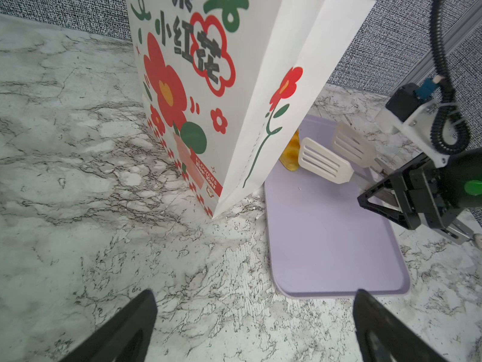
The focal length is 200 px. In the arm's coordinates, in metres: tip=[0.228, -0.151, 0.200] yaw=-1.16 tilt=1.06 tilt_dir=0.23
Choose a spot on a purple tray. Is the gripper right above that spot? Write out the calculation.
Purple tray: at (335, 252)
Going straight down, the gripper lands at: (201, 316)
Gap right in the image: about 0.217 m
Gap up in the image: about 0.090 m
Image right, in the arm's axes = (cos(yaw), sin(yaw)) = (cos(-1.16), sin(-1.16)) = (0.399, -0.917)
Image up, in the arm's axes = (-sin(yaw), cos(yaw)) = (0.917, 0.399)
Move = gap right * image right + gap up * image up = 0.217 * (0.399, -0.917) + 0.090 * (0.917, 0.399) = (0.169, -0.163) m
Target = tip + move = (0.228, -0.151) + (0.169, -0.163) = (0.397, -0.314) m
Distance to move = sqrt(0.169^2 + (-0.163)^2) = 0.235 m
Lined up (within 0.02 m)? 0.235 >= 0.02, so no
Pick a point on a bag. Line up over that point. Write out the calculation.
Bag: at (236, 62)
Going straight down, the gripper lands at: (201, 316)
Gap right in the image: about -0.019 m, ignoring height (the point only appears right of the landing spot because of the viewpoint)
Gap up in the image: about 0.134 m
Image right, in the arm's axes = (cos(yaw), sin(yaw)) = (cos(-1.16), sin(-1.16)) = (0.399, -0.917)
Image up, in the arm's axes = (-sin(yaw), cos(yaw)) = (0.917, 0.399)
Move = gap right * image right + gap up * image up = -0.019 * (0.399, -0.917) + 0.134 * (0.917, 0.399) = (0.115, 0.071) m
Target = tip + move = (0.228, -0.151) + (0.115, 0.071) = (0.343, -0.080) m
Distance to move = sqrt(0.115^2 + 0.071^2) = 0.135 m
Already lined up (within 0.02 m)? 0.135 >= 0.02, so no
